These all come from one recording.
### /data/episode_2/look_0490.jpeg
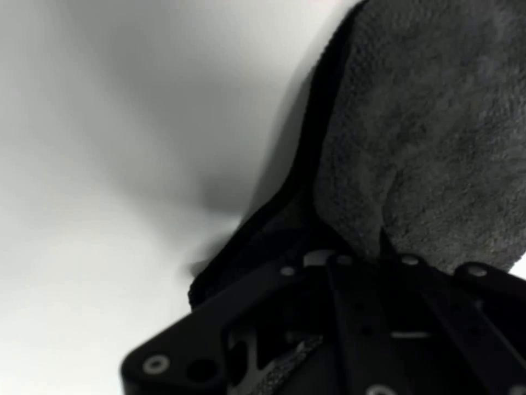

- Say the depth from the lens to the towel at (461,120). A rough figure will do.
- 15 centimetres from the camera.
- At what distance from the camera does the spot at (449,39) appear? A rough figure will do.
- 15 centimetres.
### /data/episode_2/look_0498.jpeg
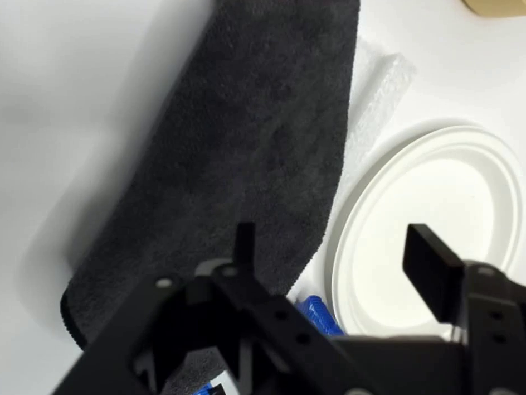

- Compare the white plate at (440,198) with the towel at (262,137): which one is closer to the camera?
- I'd say the towel.
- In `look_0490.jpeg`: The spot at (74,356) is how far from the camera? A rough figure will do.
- I'd say 18 centimetres.
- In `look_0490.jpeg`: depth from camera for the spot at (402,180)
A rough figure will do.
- Approximately 15 centimetres.
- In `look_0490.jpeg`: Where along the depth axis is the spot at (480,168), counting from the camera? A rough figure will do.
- Roughly 16 centimetres.
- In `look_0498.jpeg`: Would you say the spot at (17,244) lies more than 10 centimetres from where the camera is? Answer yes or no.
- Yes
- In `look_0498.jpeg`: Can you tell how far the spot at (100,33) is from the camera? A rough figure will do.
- Close to 23 centimetres.
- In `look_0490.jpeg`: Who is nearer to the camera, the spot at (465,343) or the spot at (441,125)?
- The spot at (465,343) is nearer.
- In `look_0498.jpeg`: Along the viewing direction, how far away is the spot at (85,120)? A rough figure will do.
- Around 24 centimetres.
